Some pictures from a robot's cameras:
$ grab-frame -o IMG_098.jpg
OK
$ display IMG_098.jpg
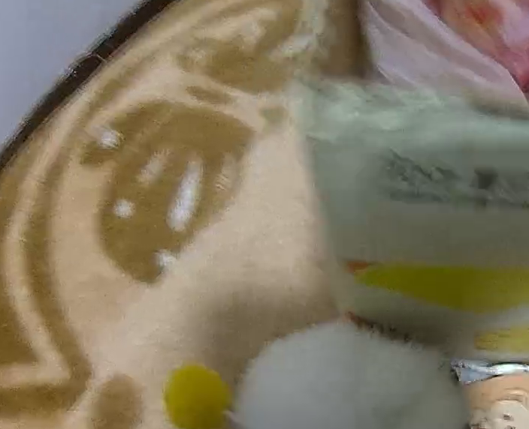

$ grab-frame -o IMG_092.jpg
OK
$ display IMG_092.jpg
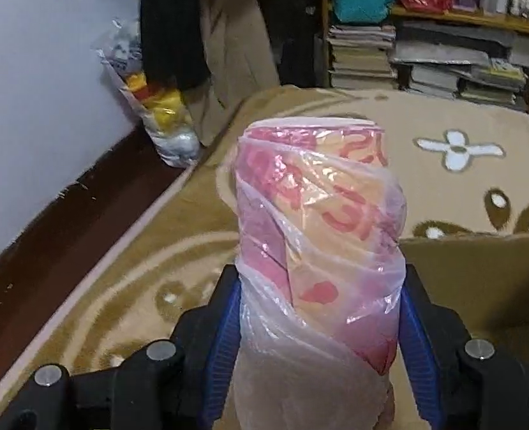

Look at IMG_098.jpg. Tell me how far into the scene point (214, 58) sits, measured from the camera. 26.5 centimeters
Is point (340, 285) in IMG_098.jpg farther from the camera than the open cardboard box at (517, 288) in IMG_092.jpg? nope
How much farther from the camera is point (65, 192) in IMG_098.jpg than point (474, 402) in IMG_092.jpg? 17.1 centimeters
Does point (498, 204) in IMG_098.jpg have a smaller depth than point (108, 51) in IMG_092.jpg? yep
